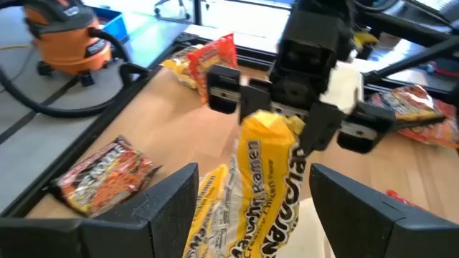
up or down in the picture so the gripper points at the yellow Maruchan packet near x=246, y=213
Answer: down
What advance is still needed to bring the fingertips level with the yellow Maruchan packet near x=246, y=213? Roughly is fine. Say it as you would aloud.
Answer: three centimetres
